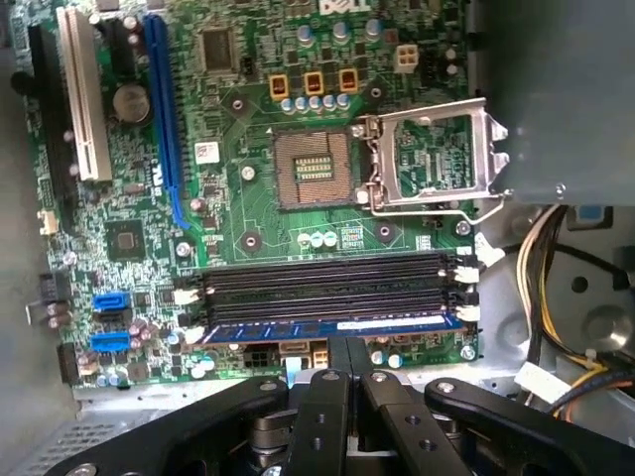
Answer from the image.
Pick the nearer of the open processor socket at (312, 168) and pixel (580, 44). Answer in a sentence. Pixel (580, 44) is nearer.
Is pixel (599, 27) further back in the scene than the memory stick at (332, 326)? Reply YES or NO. NO
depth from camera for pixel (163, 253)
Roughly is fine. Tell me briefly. Maybe 22 centimeters.
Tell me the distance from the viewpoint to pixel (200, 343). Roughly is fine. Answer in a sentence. That's 20 centimeters.
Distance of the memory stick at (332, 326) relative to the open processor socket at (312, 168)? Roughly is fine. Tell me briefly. approx 9 centimeters
